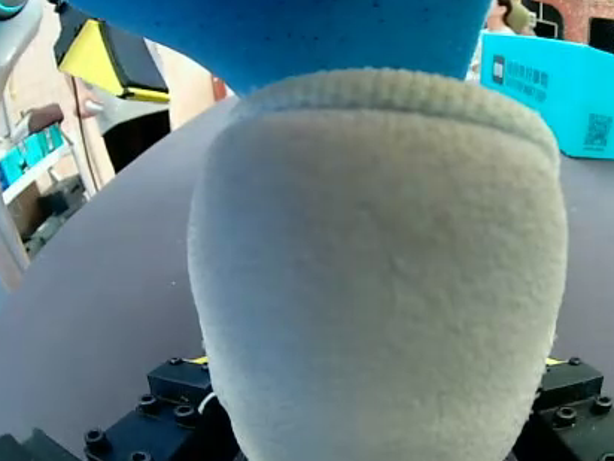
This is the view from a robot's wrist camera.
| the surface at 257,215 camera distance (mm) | 47 |
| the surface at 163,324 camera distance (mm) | 173 |
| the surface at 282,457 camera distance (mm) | 53 |
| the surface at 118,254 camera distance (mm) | 248 |
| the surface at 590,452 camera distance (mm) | 31 |
